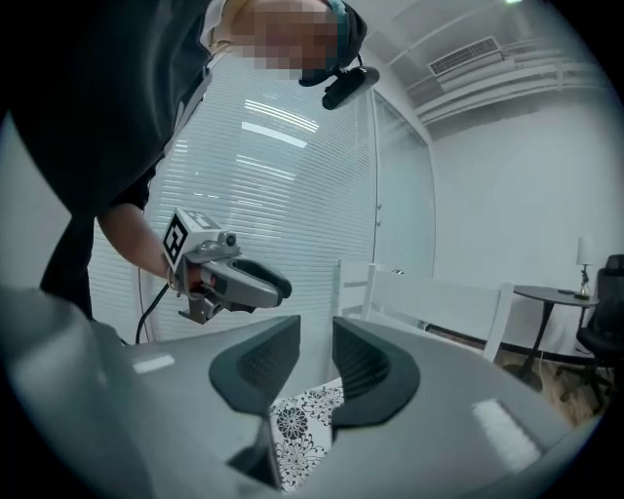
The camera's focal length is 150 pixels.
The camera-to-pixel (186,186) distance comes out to 42.1 cm.
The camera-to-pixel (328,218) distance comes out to 70.9 cm.
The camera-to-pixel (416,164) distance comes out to 122.3 cm.
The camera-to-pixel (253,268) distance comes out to 20.9 cm.
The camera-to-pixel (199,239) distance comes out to 15.8 cm.
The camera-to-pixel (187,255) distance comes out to 13.8 cm.
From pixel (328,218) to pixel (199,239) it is 60.1 cm.
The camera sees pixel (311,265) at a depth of 67.1 cm.
